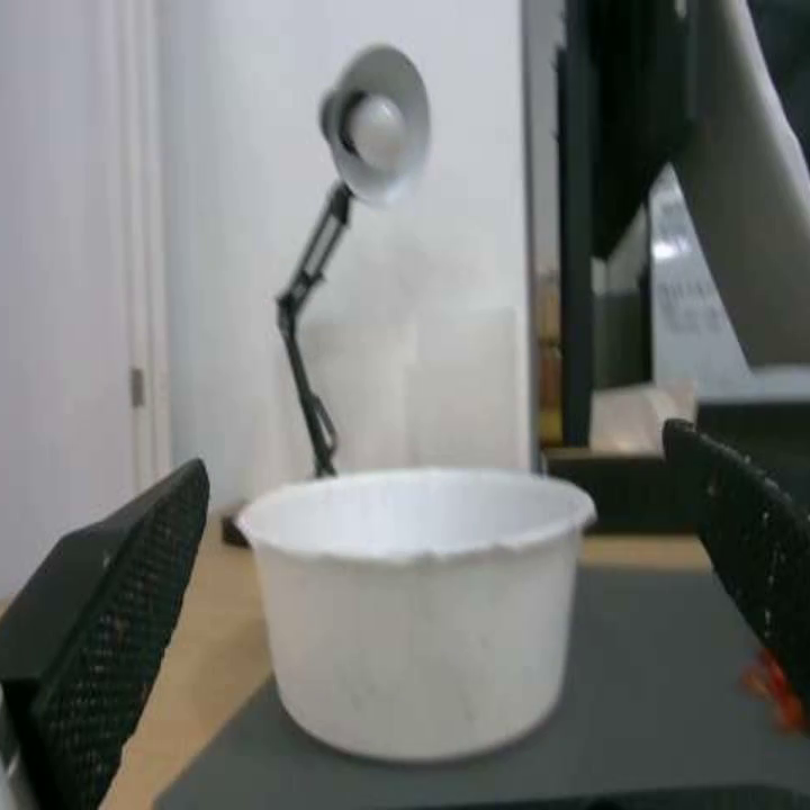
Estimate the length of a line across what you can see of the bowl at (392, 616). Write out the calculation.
True span ≈ 18.6 cm
Opposite edges: (267, 624), (571, 606)
Span in the image = √((571 − 267)² + (624 − 606)²) = 305 px
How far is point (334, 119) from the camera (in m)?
0.69
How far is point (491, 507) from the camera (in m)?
0.48
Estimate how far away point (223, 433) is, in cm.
99.6
